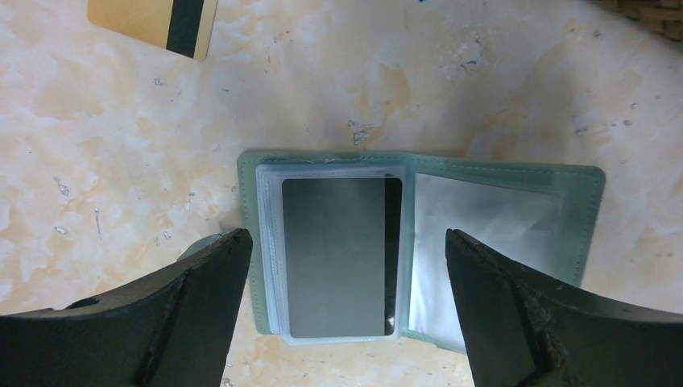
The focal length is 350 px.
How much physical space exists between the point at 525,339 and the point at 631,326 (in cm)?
3.4

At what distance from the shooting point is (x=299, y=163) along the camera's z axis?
0.166 metres

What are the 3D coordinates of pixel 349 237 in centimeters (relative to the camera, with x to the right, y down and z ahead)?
(0.1, 2.1, 16.9)

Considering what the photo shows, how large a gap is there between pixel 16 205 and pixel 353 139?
182 millimetres

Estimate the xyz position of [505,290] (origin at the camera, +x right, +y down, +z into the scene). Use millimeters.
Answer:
(43, 26, 94)

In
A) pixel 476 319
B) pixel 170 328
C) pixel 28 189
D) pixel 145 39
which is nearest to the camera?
pixel 170 328

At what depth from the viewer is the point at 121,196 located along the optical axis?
0.178 metres

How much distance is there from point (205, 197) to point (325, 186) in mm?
64

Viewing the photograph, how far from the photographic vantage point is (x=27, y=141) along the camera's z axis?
0.171 meters

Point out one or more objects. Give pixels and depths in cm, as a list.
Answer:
- dark grey credit card (338,258): 17.3 cm
- table (121,161): 17.3 cm
- gold card (153,24): 15.3 cm
- card holder (491,214): 16.2 cm

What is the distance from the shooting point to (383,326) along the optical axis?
185 mm

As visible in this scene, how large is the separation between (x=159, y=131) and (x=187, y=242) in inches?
2.31

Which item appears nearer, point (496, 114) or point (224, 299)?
point (224, 299)

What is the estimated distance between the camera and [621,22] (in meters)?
0.145

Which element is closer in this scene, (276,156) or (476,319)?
(476,319)

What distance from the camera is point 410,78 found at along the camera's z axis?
15.6 cm

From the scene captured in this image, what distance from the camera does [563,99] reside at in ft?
0.511

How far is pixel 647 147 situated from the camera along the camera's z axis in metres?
0.161
